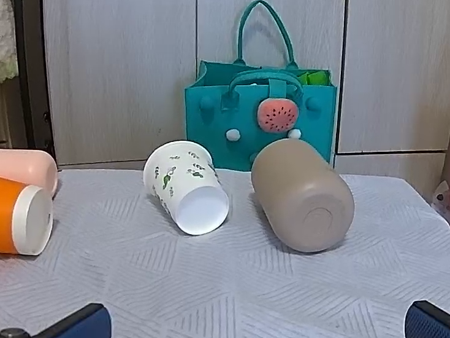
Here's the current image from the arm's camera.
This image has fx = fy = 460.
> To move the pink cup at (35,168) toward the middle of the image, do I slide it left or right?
right
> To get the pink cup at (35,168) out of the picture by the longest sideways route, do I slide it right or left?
right
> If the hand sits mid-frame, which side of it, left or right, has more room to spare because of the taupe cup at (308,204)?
left
